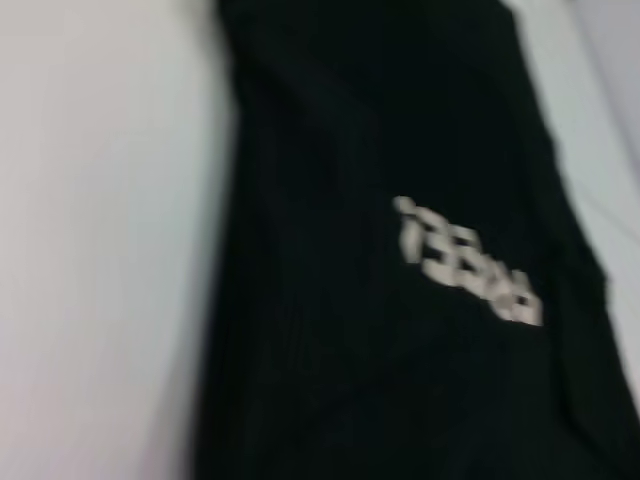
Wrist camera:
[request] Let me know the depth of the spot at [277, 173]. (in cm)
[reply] About 28.7 centimetres.
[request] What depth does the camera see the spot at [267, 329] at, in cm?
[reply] About 25.0 centimetres.
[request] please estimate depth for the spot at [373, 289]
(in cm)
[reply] About 31.8 centimetres.
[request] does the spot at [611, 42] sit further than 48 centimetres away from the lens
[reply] Yes.
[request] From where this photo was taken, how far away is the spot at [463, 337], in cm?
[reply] About 37.7 centimetres.
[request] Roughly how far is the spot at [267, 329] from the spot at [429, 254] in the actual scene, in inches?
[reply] About 6.5 inches.
